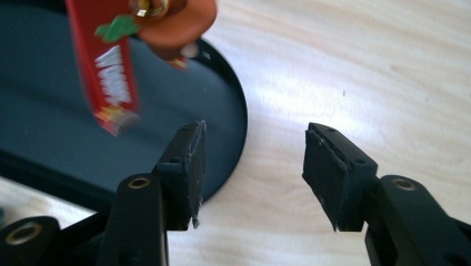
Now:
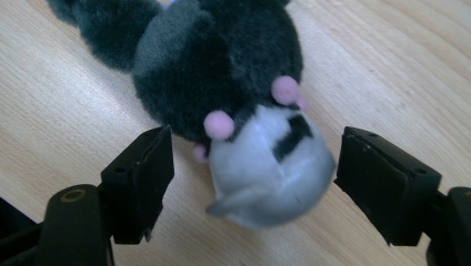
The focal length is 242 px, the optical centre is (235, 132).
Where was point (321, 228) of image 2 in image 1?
out of view
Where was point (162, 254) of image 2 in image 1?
out of view
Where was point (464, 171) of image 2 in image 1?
out of view
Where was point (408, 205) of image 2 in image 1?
on the gripper
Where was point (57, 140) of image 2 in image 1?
out of view
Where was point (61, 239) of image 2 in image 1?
on the gripper
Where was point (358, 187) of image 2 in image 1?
on the gripper
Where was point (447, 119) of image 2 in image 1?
out of view
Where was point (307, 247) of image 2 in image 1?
out of view
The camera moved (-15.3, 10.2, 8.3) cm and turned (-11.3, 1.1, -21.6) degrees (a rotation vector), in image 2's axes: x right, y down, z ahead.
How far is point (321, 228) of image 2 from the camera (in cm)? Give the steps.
Same point in image 1: out of view, so can't triangulate
Depth: about 13.9 cm
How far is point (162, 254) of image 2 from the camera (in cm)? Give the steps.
Same point in image 1: out of view, so can't triangulate
Depth: about 13.7 cm
